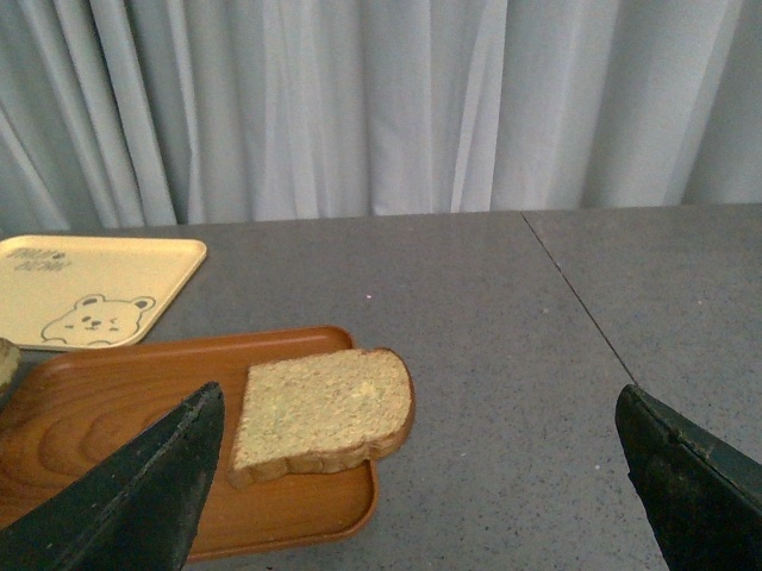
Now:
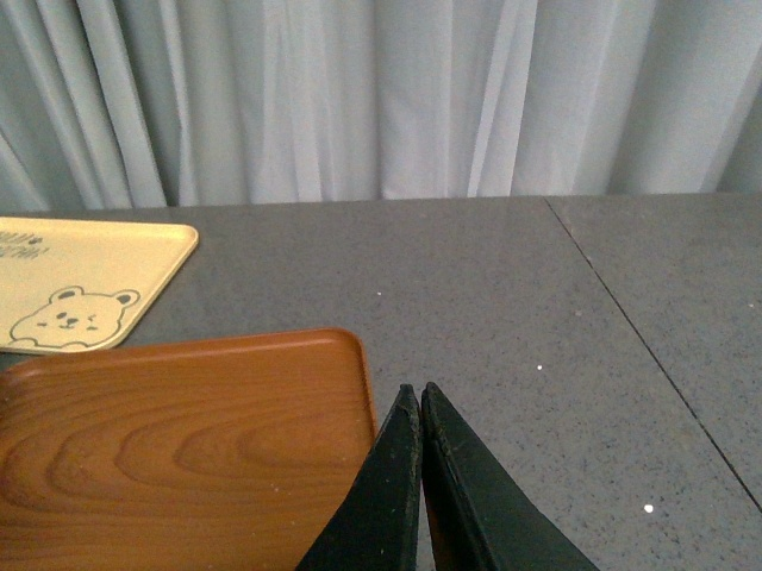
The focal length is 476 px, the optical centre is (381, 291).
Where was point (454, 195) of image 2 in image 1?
[438, 211]
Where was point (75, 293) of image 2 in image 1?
[97, 300]
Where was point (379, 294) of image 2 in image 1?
[369, 297]
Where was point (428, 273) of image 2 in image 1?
[413, 278]
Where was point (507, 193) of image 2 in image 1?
[487, 208]
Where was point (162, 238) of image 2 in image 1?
[173, 252]
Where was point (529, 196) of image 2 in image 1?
[507, 211]
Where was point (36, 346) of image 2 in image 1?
[65, 344]
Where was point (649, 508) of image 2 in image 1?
[597, 467]
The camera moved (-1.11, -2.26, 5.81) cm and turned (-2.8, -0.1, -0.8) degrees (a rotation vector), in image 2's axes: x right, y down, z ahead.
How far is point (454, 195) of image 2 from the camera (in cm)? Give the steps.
Same point in image 1: (438, 211)
Lens distortion: small
With the camera's turn undone = (438, 211) rotated by (2.8, 0.1, 0.8) degrees = (441, 188)
Shift in x = 441 - 454 = -13 px
Pixels from centre = 441 - 381 = 60 px
Depth = (focal length * move right - pixels from centre * move ahead) / shift = (476 * (-1.11) - 60 * 5.81) / (-13) = (-528.36 - 348.6) / (-13) = -876.96 / (-13) = 67.5 cm
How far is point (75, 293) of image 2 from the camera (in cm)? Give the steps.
Same point in image 1: (97, 300)
Lens distortion: small
With the camera's turn undone = (97, 300) rotated by (2.8, 0.1, 0.8) degrees = (98, 273)
Shift in x = 98 - 75 = 23 px
Pixels from centre = 98 - 381 = -283 px
Depth = (focal length * move right - pixels from centre * move ahead) / shift = (476 * (-1.11) - (-283) * 5.81) / 23 = (-528.36 - (-1644.23)) / 23 = 1115.87 / 23 = 48.5 cm
